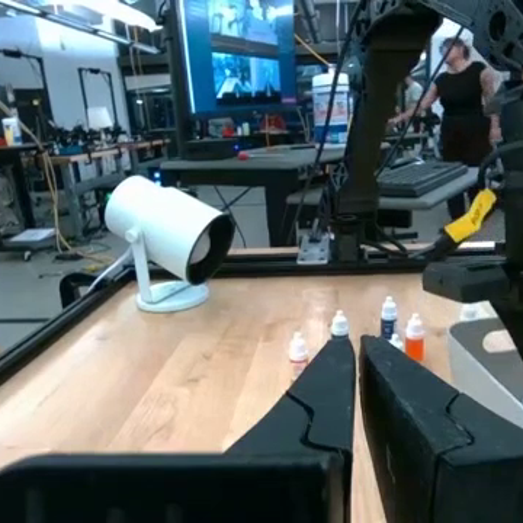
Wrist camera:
[request] Using depth, how far is the tiny bottle near <414, 333> from the big white cylinder near <185, 230>, in centimetres? Format: JSON
[reply] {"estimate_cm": 30.2}
[request] The big white cylinder near <185, 230> — how wide is it in reality, in centimetres? Format: JSON
[reply] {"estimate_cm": 9.7}
[request] Please tell me the depth of the tiny bottle near <414, 333> as seen from the camera. Report lengths in centimetres. Format: JSON
[reply] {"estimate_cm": 48.6}
